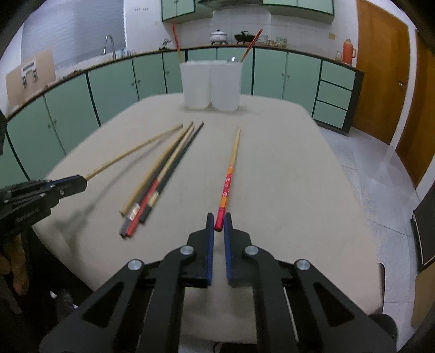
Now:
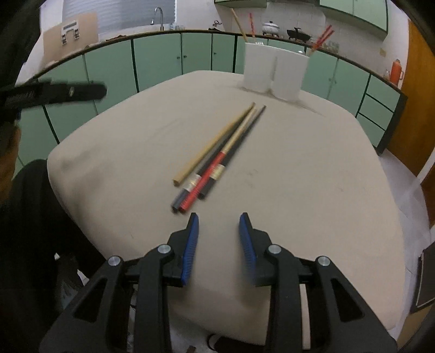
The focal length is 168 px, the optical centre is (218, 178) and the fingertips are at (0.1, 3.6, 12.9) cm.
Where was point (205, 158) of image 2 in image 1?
[143, 188]
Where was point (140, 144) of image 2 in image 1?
[92, 184]
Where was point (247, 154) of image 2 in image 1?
[179, 176]
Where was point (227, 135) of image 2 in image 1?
[163, 163]
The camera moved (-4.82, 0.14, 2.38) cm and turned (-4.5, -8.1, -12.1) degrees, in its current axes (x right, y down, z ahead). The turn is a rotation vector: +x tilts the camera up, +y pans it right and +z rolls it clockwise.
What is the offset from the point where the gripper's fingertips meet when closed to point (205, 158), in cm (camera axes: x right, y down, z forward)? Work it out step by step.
In image 1: (143, 188)
Lens distortion: too large to triangulate
Depth ≈ 18.2 cm
Right of the camera = (x - centre x) × depth / focal length = (205 - 218) × 18.2 / 168 = -1.4 cm
Down from the camera = (y - centre y) × depth / focal length = (158 - 178) × 18.2 / 168 = -2.2 cm
From the fingertips = (right, down, depth) - fingertips = (-1.4, -2.2, 18.2) - (0.1, 3.6, 12.9) = (-1.5, -5.8, 5.3) cm
Would closing now pinch that exact spot? no
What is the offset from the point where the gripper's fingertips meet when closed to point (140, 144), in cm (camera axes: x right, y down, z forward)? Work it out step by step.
In image 1: (92, 184)
Lens distortion: too large to triangulate
Depth ≈ 19.9 cm
Right of the camera ≈ -10.2 cm
Down from the camera ≈ -4.5 cm
From the fingertips = (right, down, depth) - fingertips = (-10.2, -4.5, 19.9) - (0.1, 3.6, 12.9) = (-10.3, -8.1, 7.0) cm
Would closing now pinch that exact spot? no
